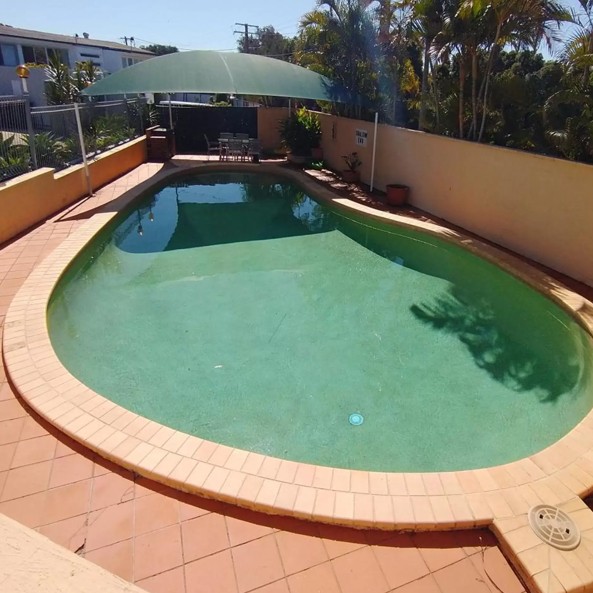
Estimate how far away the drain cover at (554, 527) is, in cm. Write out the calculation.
Edges: (530, 508), (577, 546)
Physical size ≈ 38.5 cm
Size in pixels = √((577 − 530)² + (546 − 508)²) = 60 px
Focal length ≈ 420 px
Distance from the camera = focal length × physical size / size in pixels = 420 × 38.5 / 60 = 269.5 cm
